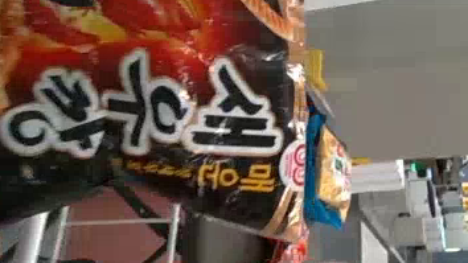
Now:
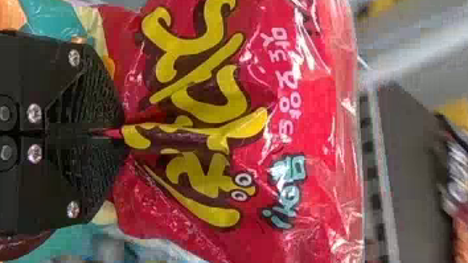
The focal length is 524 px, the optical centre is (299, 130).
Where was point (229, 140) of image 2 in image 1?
moved
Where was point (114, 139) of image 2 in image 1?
moved
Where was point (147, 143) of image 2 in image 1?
moved
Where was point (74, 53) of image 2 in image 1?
moved
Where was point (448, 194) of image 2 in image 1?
hidden
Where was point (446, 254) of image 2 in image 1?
hidden
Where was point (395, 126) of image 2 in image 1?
hidden
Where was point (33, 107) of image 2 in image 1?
moved
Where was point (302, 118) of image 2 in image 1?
moved
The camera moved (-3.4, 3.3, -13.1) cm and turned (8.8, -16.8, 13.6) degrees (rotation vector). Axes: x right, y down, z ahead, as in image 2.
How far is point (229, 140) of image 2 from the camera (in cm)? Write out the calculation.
In image 1: it moved, so can't triangulate
Depth by eye ≈ 17.3 cm
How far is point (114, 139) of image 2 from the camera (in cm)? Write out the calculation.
In image 1: it moved, so can't triangulate
Depth by eye ≈ 17.2 cm
